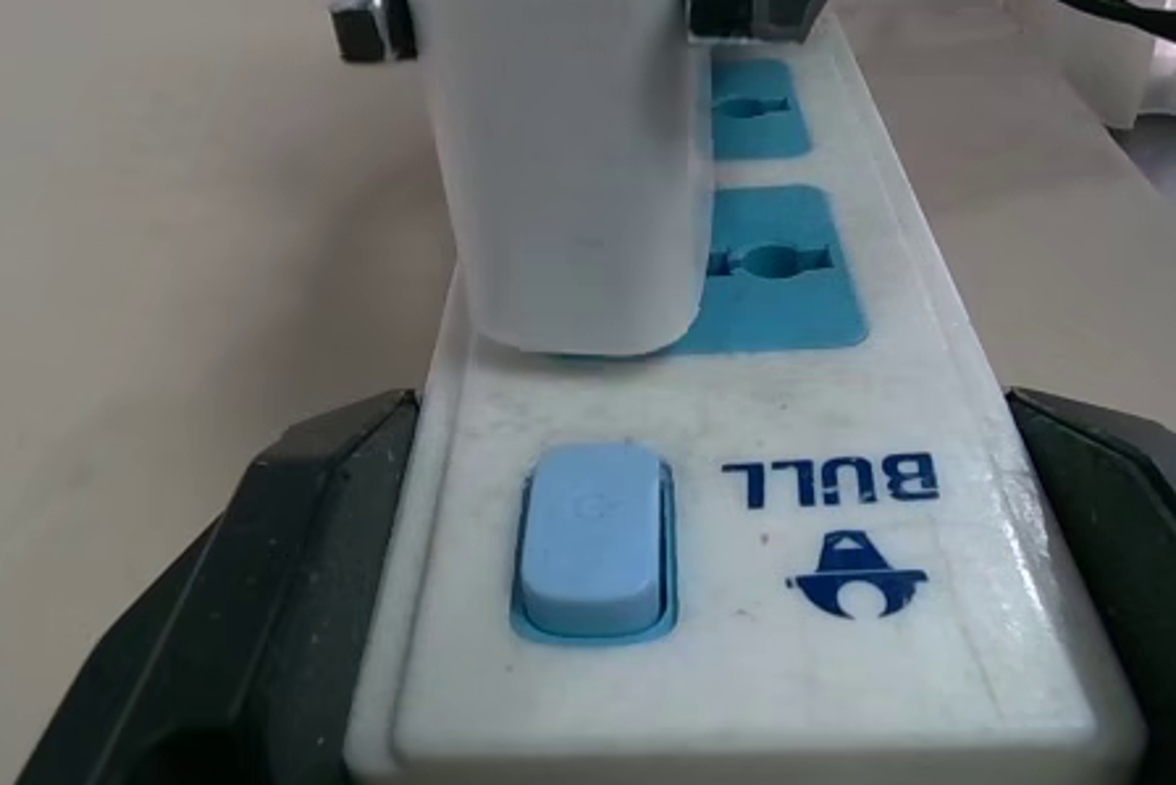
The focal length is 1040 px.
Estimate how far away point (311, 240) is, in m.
0.18
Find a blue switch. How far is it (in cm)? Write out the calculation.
Pixel: (594, 565)
Edge pixels: (521, 543), (670, 543)
Span in the image = 670 − 521 = 149 px
Physical span ≈ 1.2 cm
Depth = focal length × physical span / span in the image = 1040 × 1.2 / 149 = 8.4 cm
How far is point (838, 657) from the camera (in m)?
0.07
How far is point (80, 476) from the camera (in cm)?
13.7
